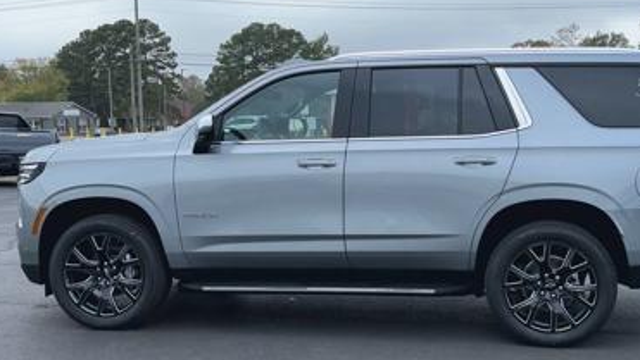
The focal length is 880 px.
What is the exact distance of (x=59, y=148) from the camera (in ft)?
22.0

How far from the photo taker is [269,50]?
70.3m

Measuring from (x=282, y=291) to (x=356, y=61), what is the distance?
1.70m

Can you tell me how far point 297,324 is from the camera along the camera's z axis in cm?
665

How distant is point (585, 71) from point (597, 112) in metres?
0.31

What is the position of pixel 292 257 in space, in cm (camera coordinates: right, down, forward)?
(-19, 53, 609)

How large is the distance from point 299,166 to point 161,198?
40.2 inches

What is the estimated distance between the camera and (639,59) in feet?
19.2

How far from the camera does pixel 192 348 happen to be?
6021 millimetres

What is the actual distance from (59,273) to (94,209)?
521mm

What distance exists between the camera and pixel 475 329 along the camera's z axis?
6.37 m

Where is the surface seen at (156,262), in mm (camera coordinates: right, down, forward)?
(-1163, 590, 6363)

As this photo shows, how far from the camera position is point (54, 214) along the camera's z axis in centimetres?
659

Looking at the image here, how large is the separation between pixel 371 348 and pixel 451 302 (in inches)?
63.0

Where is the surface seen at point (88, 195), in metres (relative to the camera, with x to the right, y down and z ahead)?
(-1.64, 0.11, 6.42)

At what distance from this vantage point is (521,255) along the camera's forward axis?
19.1ft

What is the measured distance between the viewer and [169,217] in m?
6.28

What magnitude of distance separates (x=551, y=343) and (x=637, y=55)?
202 centimetres
